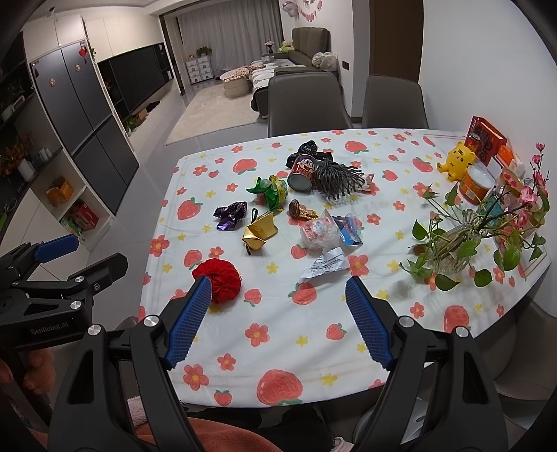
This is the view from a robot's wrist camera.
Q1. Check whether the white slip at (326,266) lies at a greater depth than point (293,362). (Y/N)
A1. Y.

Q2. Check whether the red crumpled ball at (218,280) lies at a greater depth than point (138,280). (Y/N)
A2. N.

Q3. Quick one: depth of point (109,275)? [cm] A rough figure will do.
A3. 10 cm or so.

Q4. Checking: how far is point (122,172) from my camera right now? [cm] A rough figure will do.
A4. I'd estimate 186 cm.

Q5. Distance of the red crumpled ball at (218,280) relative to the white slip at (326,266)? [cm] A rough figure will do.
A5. Roughly 20 cm in a straight line.

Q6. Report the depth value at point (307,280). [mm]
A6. Close to 406 mm.

